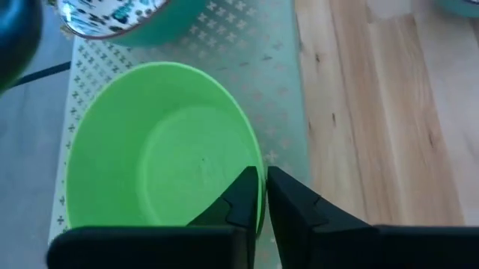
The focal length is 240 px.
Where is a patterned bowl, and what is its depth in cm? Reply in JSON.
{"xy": [99, 17], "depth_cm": 17.8}
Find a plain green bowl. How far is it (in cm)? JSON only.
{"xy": [165, 144], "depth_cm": 14.5}
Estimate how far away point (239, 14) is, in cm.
17.4
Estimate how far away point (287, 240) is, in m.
0.077
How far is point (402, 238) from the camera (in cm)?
3.5
